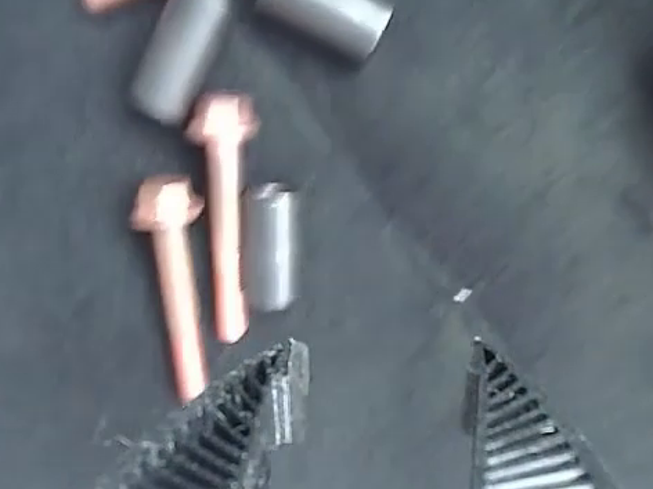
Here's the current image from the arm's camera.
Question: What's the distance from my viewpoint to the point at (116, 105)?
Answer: ~0.197 metres.

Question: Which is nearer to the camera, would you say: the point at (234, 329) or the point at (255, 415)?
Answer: The point at (255, 415).

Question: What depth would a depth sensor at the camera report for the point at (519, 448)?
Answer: ~0.100 metres.

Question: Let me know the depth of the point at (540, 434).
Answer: ~0.103 metres.

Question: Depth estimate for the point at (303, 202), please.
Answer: ~0.208 metres.

